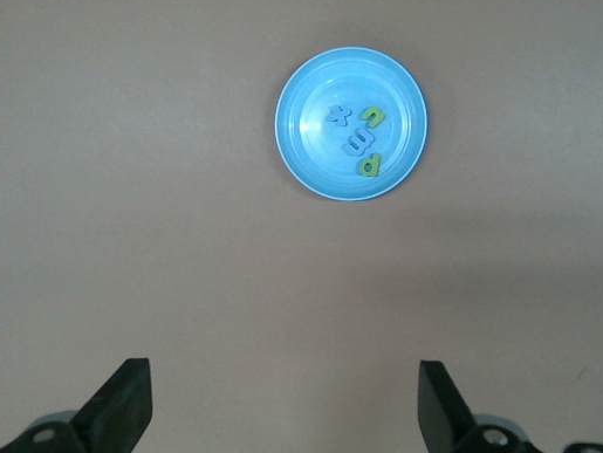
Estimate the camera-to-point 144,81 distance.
24.6 in
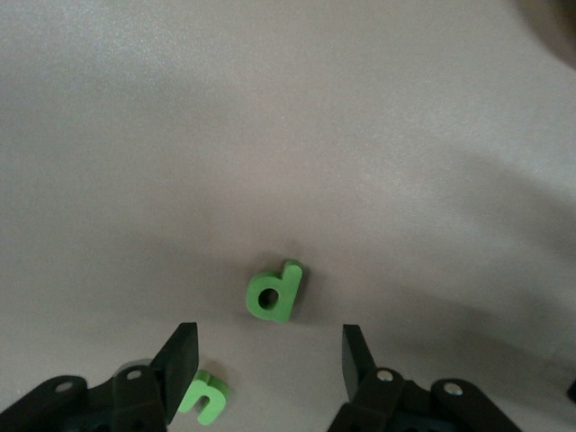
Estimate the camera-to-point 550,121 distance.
6.5 in
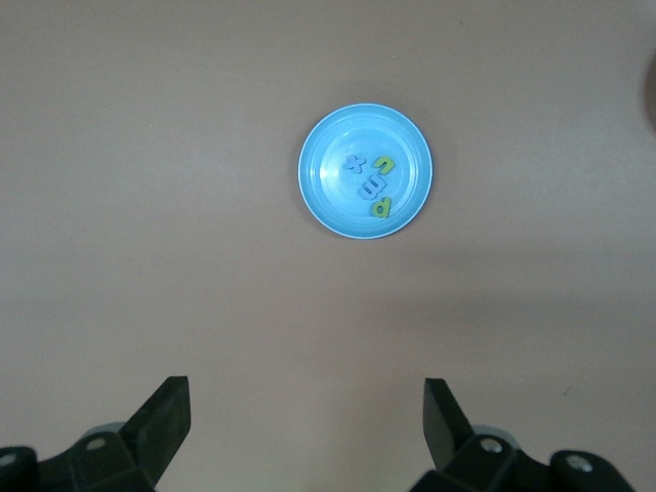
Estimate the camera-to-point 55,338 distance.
26.3 in
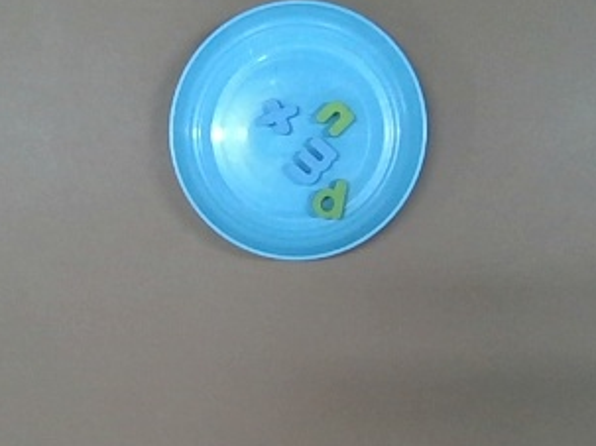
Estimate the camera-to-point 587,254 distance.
25.2 in
